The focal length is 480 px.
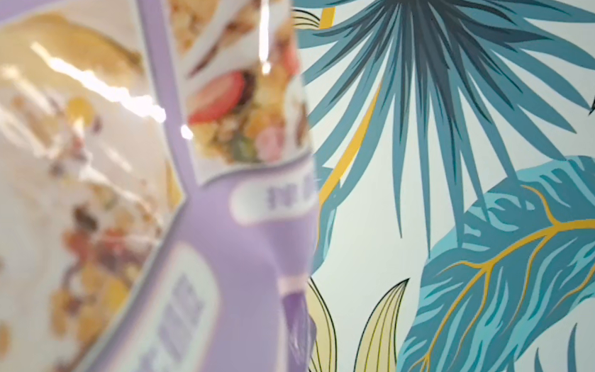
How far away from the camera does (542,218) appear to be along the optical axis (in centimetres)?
77.0

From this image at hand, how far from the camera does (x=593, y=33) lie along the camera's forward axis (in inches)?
29.75

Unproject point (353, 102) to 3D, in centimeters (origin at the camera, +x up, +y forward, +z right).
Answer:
(9.9, 64.0, 6.1)

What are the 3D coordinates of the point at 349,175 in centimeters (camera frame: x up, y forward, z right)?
(1.5, 65.1, 5.5)

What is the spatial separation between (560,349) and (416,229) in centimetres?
26.4

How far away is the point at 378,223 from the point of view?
2.223ft

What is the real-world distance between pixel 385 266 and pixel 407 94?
204 mm

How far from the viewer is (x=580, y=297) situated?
0.81m

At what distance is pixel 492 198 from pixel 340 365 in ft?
0.92

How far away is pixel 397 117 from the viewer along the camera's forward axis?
2.185ft

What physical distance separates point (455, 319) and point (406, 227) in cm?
13.5

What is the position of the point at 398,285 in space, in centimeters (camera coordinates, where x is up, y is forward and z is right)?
(-11.4, 70.3, 11.4)

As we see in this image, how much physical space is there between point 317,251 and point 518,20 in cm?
37.4

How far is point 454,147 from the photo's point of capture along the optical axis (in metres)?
0.70

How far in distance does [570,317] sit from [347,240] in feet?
1.09

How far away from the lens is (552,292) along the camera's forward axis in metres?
0.79

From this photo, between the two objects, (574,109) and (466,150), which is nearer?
(466,150)

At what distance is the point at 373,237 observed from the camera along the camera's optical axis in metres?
0.68

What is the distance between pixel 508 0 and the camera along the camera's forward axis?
0.70 meters
